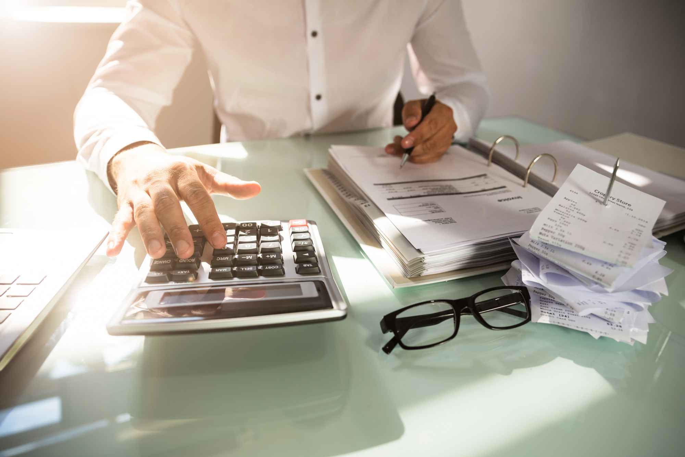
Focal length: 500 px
In three-dimensional space, how far apart are the black pen seen at (x=423, y=117) and the black-framed eyeglasses seen at (x=449, y=313), in millimetres? Format: JSON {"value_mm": 354}
Looking at this photo, what's the depth of the black pen, in millimetres? Format: JSON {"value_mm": 661}
Which has more distance from the camera: the black-framed eyeglasses or the printed document seen at (x=444, y=197)? Format: JSON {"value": "printed document"}
Which is further off, the white shirt cuff seen at (x=120, y=145) or the calculator? Format: JSON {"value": "white shirt cuff"}
